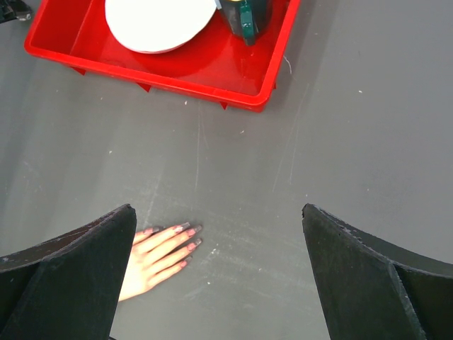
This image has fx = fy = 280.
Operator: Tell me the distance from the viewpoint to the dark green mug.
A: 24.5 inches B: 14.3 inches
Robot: B: 14.3 inches
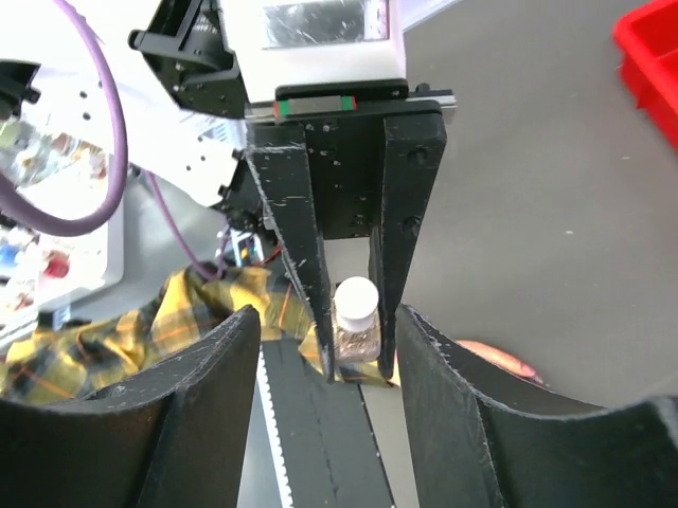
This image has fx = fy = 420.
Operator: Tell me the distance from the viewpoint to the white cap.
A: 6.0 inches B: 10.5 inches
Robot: A: 6.0 inches
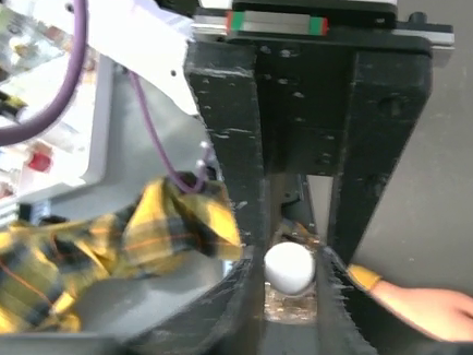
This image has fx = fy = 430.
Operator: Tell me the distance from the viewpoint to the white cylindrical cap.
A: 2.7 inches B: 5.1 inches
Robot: B: 5.1 inches
